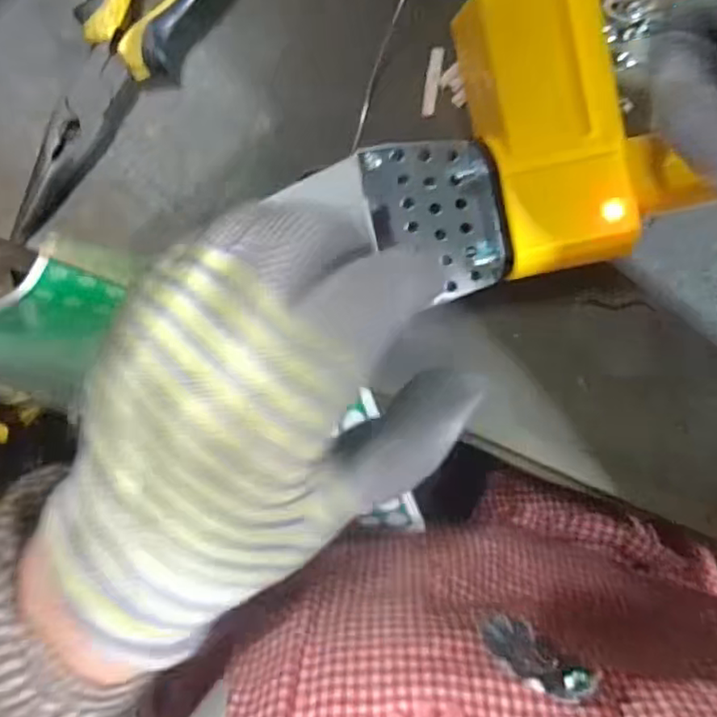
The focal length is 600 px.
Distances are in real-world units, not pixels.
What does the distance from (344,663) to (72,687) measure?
0.290 feet

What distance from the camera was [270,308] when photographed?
0.14m

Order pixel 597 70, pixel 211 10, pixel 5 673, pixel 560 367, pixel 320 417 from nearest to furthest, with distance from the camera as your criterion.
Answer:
pixel 320 417 < pixel 5 673 < pixel 597 70 < pixel 211 10 < pixel 560 367

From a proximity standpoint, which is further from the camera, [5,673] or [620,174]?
[620,174]

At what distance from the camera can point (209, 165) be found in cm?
25.3

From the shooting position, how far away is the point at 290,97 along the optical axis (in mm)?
257

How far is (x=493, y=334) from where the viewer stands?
277mm

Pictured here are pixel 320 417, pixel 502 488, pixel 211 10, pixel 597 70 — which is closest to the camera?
pixel 320 417

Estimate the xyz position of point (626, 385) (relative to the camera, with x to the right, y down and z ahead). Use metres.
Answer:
(0.117, 0.008, 0.292)

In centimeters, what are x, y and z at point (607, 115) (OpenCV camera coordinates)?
(9.0, -9.0, 21.7)

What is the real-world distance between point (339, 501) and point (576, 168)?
0.467 feet

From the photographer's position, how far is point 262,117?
10.07 inches

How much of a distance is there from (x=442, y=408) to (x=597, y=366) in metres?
0.13

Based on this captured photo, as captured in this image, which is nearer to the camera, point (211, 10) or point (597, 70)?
point (597, 70)

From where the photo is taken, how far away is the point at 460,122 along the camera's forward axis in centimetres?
26.7

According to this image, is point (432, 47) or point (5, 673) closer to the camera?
point (5, 673)

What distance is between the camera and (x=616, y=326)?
0.935 feet

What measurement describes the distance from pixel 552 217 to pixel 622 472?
12.9cm

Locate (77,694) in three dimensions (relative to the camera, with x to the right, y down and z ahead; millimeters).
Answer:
(-81, 92, 186)

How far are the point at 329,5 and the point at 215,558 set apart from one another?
9.14 inches

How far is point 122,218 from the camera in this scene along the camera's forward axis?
0.25m

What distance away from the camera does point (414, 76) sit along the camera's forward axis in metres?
0.27

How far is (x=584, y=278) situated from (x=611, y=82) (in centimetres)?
9.0
